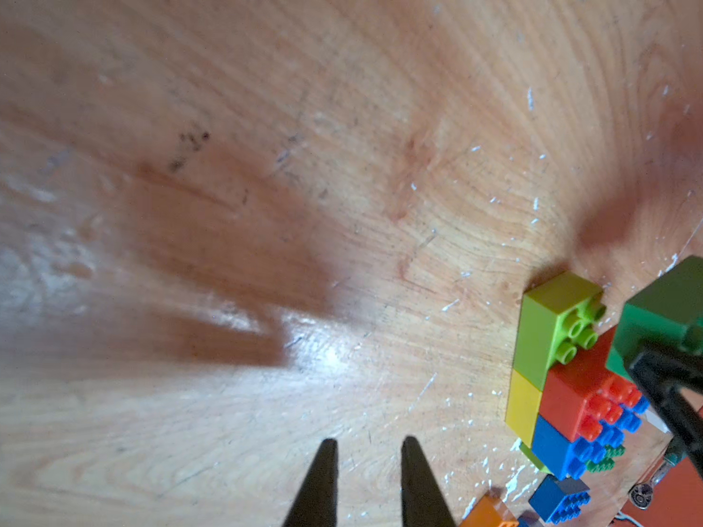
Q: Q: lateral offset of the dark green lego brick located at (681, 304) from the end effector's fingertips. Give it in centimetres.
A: 12.8 centimetres to the right
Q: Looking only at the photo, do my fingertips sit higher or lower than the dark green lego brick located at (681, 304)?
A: lower
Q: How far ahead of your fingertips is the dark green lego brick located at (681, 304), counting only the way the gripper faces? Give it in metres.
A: 0.049 metres
